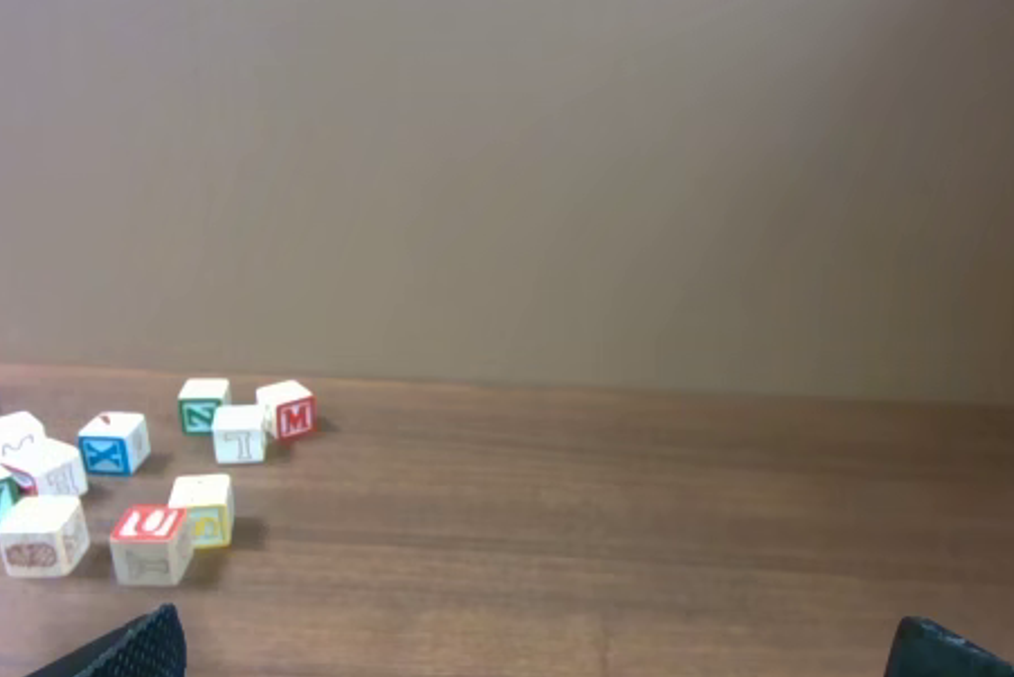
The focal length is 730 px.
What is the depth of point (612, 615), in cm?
38.5
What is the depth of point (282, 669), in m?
0.335
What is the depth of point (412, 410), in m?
0.588
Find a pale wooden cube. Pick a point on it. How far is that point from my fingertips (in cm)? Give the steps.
Where the fingertips would meet: pixel (532, 652), depth ≈ 9.5 cm
Pale wooden cube: pixel (43, 540), depth ≈ 37.0 cm
Ahead = object depth − fingertip depth = 37.0 − 9.5 = 27.5 cm
Right of the fingertips ≈ -25.1 cm
Down from the fingertips ≈ 4.5 cm
Straight-line distance = √(ahead² + right² + down²) = √(27.5² + (-25.1)² + 4.5²) = 37.5 cm
